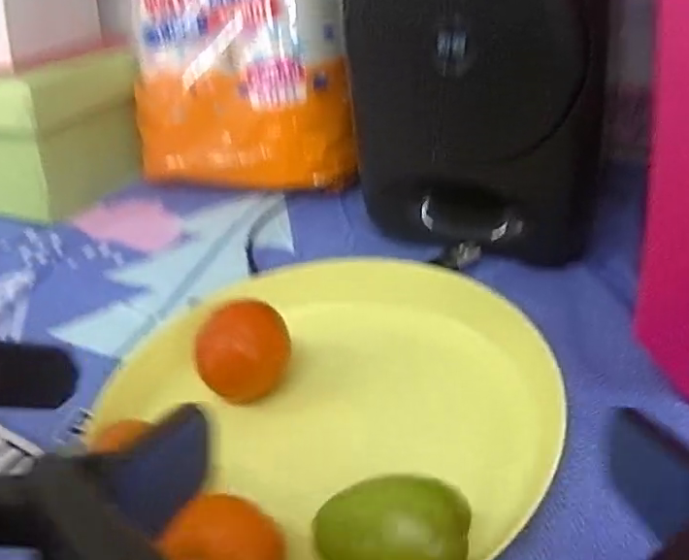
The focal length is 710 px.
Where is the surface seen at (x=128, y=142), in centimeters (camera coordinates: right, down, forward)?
(-14.9, -9.2, 47.3)

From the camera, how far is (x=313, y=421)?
11.16 inches

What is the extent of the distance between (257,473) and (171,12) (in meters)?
0.290

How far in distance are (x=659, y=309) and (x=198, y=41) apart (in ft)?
1.019

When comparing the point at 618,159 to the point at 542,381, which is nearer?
the point at 542,381

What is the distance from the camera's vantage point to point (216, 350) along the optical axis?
28.9 cm

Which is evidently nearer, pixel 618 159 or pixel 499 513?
pixel 499 513

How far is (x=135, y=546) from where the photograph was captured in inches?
2.80

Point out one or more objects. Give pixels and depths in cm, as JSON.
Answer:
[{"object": "green fruit", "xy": [394, 534], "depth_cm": 19.7}, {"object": "mandarin", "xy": [244, 349], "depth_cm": 28.7}, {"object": "yellow plate", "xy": [486, 354], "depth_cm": 29.3}]

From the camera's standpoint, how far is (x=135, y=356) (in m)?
0.307

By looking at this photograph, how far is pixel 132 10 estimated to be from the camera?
42.4 cm

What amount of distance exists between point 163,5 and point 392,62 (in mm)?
174

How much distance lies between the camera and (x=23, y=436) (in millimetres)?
292

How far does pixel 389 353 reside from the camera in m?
0.308

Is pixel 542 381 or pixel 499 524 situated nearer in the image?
pixel 499 524

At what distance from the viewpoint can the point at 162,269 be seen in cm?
39.1

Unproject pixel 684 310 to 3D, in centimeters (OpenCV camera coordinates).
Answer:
(11.5, 1.1, 22.6)

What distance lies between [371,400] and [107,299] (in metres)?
0.167
